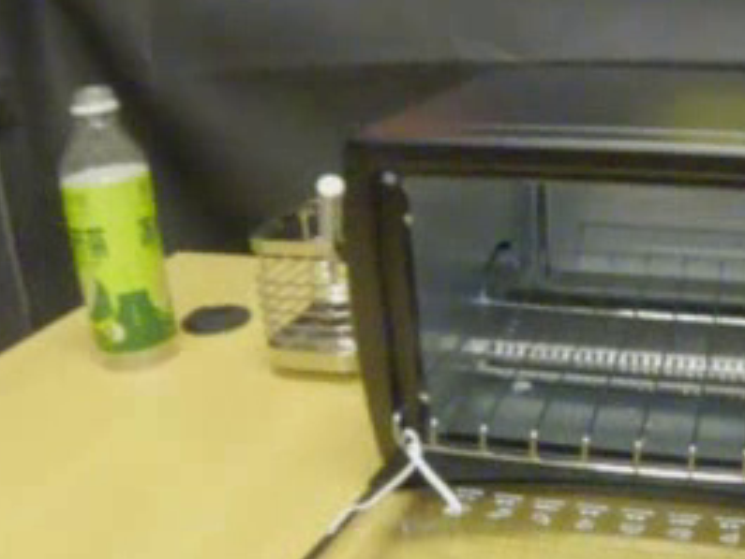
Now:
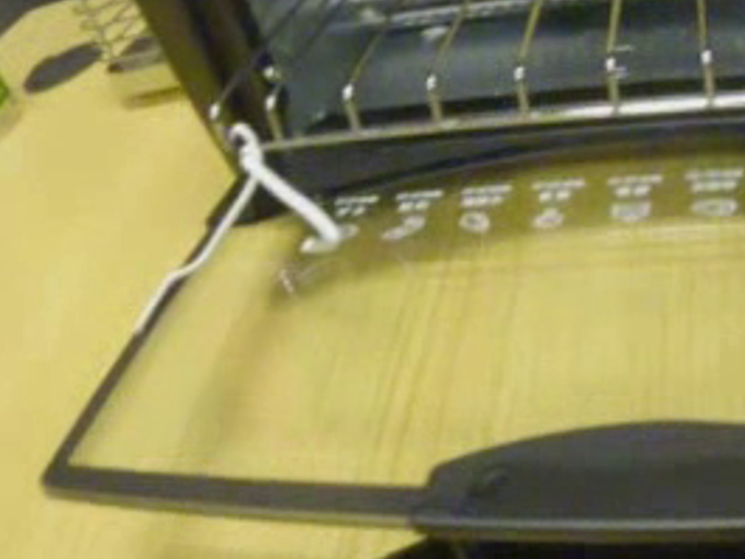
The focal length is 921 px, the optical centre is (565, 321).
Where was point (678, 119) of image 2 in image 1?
[668, 481]
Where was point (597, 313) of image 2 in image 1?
out of view
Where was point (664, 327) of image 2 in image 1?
out of view
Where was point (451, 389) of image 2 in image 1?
out of view
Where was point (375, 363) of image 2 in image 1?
out of view
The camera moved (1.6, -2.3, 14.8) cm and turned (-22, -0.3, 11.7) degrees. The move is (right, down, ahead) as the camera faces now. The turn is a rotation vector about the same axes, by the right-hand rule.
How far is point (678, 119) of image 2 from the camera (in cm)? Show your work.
Same point in image 1: (668, 481)
Lens distortion: too large to triangulate
Estimated depth ≈ 25.3 cm
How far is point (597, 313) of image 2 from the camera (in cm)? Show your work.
Same point in image 1: out of view, so can't triangulate
Estimated depth ≈ 23.7 cm
